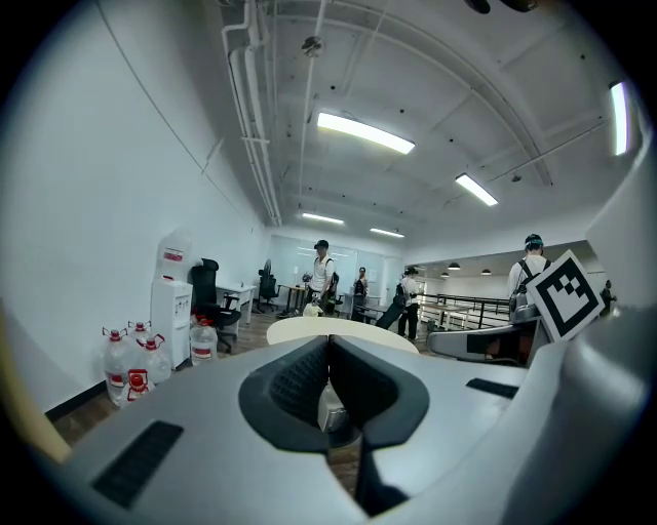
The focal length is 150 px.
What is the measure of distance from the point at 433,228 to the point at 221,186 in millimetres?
6668

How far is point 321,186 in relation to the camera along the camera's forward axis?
15.860 feet

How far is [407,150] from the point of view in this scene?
1751 mm

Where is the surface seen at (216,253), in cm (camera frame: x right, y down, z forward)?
(-194.1, -13.1, 238.0)

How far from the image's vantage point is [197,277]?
71.11 inches

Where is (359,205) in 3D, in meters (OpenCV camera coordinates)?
(1.129, -2.017, 5.427)

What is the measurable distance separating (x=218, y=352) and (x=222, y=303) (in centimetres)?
84.3

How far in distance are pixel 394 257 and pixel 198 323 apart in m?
6.363

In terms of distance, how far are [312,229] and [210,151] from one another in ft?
14.698

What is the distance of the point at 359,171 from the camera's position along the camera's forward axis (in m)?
3.865

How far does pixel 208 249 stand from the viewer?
2.123 meters

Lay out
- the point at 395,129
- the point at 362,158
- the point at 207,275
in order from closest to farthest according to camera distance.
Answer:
the point at 207,275 → the point at 395,129 → the point at 362,158

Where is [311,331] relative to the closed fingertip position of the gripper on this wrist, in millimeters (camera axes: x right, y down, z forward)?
(-133, 467, 986)

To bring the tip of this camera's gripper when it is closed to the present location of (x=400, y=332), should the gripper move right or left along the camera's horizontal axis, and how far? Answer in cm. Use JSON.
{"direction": "right", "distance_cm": 185.1}

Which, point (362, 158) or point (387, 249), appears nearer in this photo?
point (362, 158)

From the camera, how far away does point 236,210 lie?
294.9 cm

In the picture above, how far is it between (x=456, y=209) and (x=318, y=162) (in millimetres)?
4666

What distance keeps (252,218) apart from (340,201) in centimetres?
300.9

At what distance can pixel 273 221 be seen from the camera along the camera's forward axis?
214.88 inches

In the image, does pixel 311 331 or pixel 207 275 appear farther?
pixel 207 275

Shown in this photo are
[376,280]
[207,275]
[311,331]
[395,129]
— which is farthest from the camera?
[376,280]

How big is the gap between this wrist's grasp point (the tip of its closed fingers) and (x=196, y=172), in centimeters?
240.3

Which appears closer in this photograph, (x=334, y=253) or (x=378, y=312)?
(x=378, y=312)

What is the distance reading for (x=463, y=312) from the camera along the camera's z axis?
3.623 meters

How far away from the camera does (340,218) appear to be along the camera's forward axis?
17.568 feet

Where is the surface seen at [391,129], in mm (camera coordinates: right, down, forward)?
(1188, -2486, 2327)

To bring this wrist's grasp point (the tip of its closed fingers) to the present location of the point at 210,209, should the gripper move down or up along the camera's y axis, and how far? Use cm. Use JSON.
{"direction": "up", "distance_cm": 84.0}
